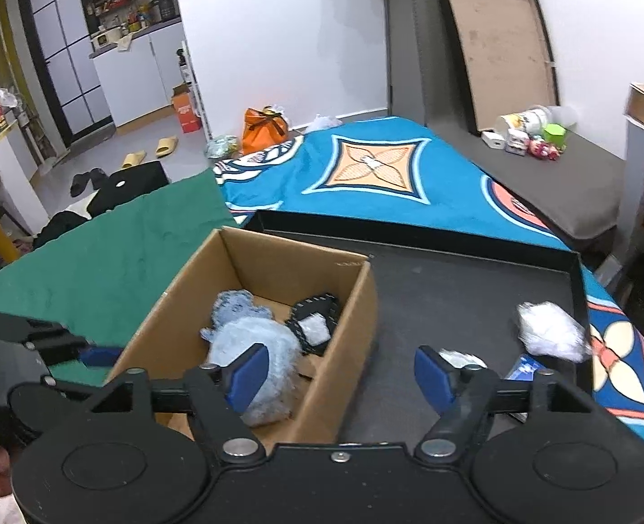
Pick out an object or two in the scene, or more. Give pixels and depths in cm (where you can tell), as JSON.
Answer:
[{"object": "fluffy plush", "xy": [276, 366]}, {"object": "blue patterned blanket", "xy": [376, 170], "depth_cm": 52.5}, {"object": "black tray", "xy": [465, 296], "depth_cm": 33.3}]

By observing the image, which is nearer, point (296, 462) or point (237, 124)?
point (296, 462)

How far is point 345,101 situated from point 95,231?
1357 millimetres

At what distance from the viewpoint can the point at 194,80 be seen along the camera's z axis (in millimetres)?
1298

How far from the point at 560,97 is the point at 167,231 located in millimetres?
1006

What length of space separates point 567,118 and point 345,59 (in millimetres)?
1095

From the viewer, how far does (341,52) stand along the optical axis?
1.368m

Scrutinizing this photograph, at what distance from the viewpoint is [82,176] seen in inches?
67.52

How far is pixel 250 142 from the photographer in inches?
53.20

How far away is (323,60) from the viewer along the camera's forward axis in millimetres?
1366

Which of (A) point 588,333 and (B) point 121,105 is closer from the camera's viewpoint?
(A) point 588,333

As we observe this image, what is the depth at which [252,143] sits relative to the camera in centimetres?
134.8

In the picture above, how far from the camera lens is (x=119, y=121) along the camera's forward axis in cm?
218.1

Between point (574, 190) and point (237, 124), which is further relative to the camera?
point (237, 124)

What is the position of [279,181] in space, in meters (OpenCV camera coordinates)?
(-0.070, -0.131, 0.538)

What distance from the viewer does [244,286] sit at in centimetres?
35.9

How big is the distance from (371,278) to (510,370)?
0.534 feet

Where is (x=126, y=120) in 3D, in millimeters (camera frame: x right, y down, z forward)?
(-1581, -1130, 2200)
